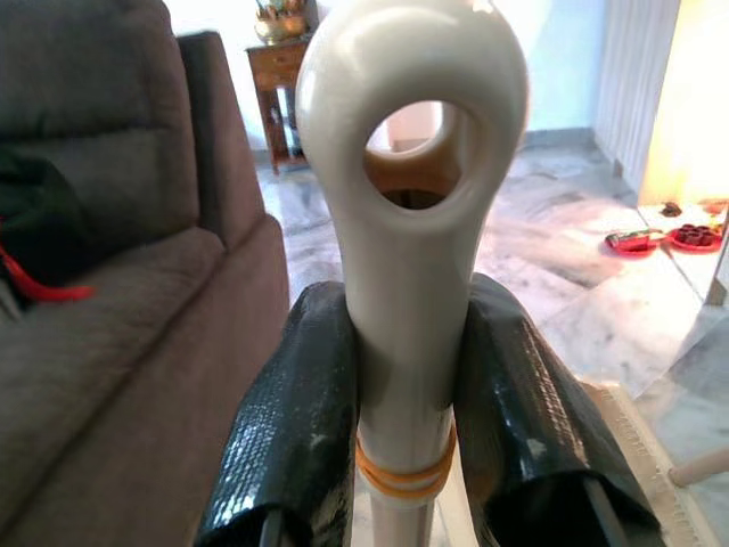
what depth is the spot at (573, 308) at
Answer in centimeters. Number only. 135.8
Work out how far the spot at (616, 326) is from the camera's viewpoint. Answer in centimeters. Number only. 126.8
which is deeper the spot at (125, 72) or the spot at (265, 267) spot at (265, 267)
